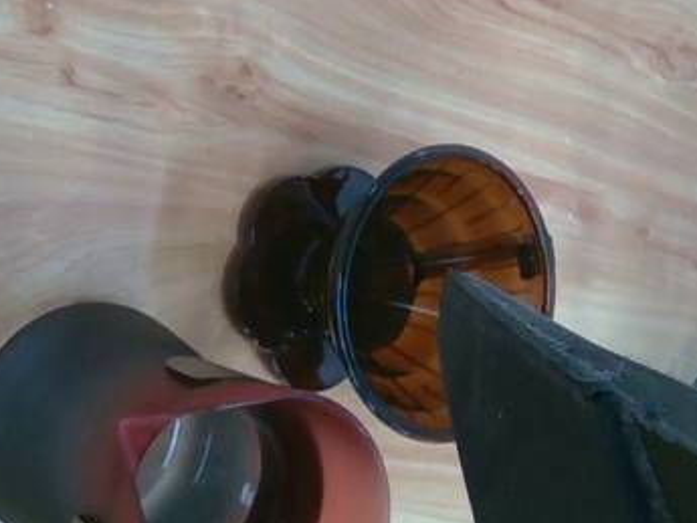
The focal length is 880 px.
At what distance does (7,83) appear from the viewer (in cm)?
29.6

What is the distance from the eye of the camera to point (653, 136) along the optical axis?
0.531 metres

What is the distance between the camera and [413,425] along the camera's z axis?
31.8 cm

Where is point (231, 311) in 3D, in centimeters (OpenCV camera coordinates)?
(-4.9, 2.1, 36.1)

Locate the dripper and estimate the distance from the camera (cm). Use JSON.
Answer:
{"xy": [386, 285], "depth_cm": 38.0}

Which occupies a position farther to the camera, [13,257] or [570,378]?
[13,257]

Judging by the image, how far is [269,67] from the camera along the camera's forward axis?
366 mm

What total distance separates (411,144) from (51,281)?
0.607 ft

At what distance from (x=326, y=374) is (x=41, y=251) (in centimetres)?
12.9

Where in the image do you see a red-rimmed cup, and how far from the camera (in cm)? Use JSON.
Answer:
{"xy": [231, 499], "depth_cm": 29.0}

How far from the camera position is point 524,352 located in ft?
0.385

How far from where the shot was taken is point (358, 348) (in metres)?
0.362

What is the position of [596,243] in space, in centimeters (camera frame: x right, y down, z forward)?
(13.1, -1.1, 50.4)

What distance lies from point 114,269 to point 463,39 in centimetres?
21.3

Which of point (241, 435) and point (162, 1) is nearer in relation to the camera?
point (241, 435)

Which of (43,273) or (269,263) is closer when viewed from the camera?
(43,273)

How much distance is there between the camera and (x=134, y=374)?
0.257m

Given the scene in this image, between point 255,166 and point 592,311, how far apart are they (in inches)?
9.00

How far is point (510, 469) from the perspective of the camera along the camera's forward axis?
0.124m
